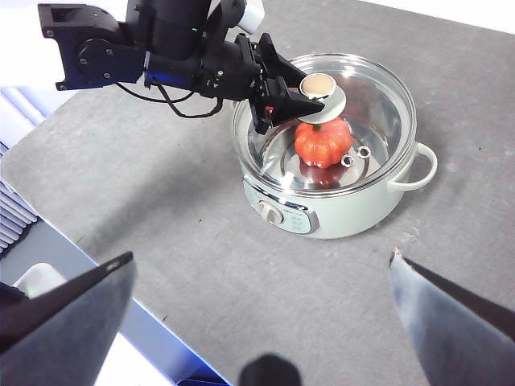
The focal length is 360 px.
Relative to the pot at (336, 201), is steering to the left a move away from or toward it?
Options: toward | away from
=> away from
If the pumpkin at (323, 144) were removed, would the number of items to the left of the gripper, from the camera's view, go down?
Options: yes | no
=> no
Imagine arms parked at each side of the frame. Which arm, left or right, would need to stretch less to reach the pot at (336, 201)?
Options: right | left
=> right
